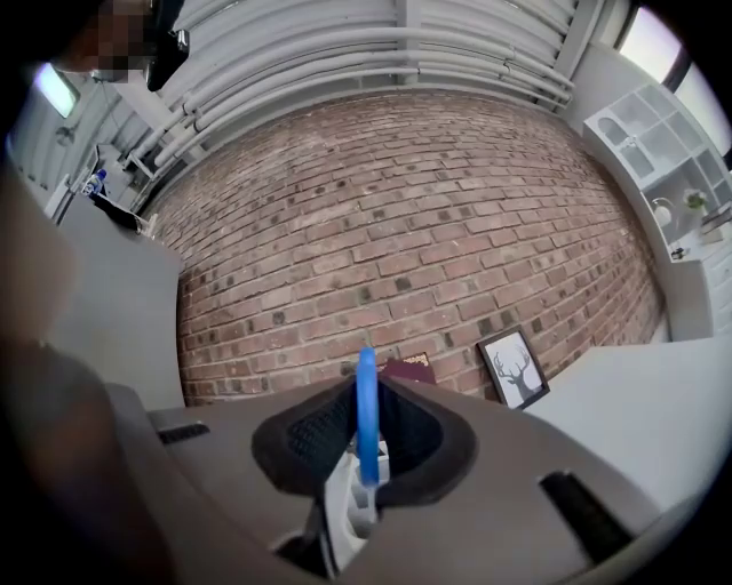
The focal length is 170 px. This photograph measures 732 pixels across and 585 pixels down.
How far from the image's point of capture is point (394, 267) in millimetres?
476

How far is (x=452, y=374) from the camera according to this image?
15.55 inches

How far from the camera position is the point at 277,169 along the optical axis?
642 millimetres

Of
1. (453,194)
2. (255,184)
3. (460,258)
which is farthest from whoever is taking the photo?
(255,184)

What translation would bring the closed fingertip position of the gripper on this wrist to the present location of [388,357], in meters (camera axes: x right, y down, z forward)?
(0.056, 0.114, 0.315)

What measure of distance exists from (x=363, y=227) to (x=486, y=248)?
0.393 metres

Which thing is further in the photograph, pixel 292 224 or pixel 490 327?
pixel 292 224

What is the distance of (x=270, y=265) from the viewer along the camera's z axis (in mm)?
514

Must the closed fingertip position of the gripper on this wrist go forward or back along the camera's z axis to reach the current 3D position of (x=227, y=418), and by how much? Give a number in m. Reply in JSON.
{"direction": "back", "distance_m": 0.064}

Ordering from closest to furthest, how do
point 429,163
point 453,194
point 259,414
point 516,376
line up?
point 259,414
point 516,376
point 453,194
point 429,163

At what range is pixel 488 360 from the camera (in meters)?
0.369

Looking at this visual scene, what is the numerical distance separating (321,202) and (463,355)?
0.654 metres

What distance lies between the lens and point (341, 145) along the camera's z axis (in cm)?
64.1

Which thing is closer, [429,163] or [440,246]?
[440,246]

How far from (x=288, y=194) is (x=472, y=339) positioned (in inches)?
31.39

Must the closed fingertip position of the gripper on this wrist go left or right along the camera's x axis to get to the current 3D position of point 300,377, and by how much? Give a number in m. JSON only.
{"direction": "left", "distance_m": 0.180}

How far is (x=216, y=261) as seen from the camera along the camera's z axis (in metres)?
0.548

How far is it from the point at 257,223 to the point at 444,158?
792mm

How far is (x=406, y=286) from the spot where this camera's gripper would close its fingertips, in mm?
377

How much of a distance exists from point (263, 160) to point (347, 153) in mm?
462

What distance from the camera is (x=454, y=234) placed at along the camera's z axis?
487 mm

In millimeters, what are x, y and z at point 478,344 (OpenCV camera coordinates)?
(285, 137, 394)

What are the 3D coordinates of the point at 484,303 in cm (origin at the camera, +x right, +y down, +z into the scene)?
(32.4, 3.3, 43.1)

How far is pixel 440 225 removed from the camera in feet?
1.635

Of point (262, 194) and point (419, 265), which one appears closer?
point (419, 265)

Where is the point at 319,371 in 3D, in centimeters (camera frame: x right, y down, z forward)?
(-13.1, 21.3, 42.4)

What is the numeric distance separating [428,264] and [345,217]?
299mm
